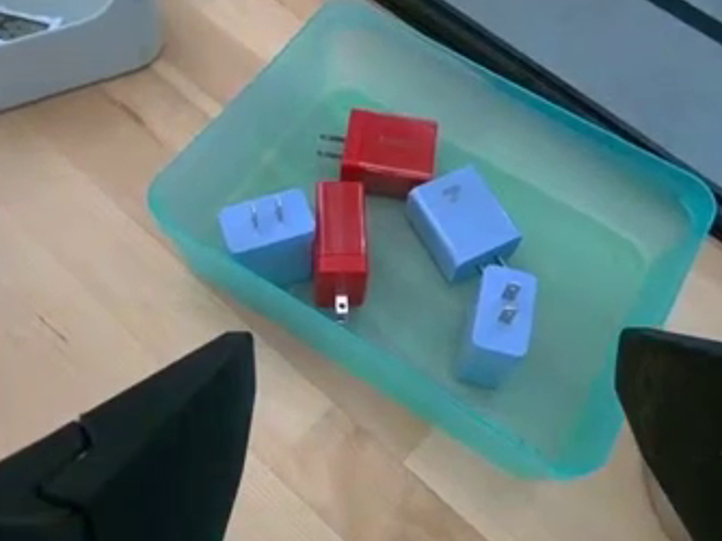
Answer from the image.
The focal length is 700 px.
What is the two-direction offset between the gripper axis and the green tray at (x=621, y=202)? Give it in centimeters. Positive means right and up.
13.6, -7.1
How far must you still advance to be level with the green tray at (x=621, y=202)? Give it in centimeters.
31.3
